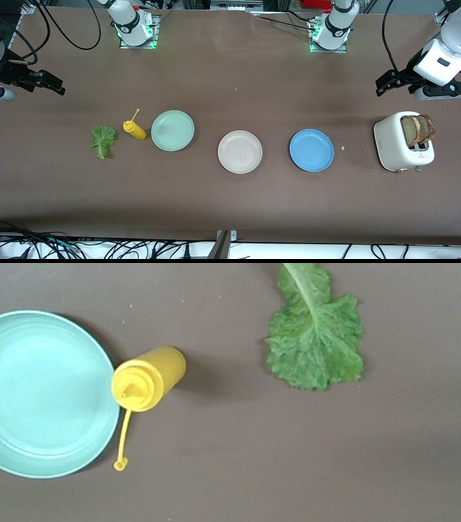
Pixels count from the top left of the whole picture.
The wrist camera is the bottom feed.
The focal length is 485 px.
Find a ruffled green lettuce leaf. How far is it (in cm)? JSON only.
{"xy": [315, 325], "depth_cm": 54.3}
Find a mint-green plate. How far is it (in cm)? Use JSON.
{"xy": [35, 392], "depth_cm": 57.4}
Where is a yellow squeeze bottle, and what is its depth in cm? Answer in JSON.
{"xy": [147, 380], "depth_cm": 42.2}
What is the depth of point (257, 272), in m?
0.556
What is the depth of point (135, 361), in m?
0.435
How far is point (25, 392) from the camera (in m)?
0.574
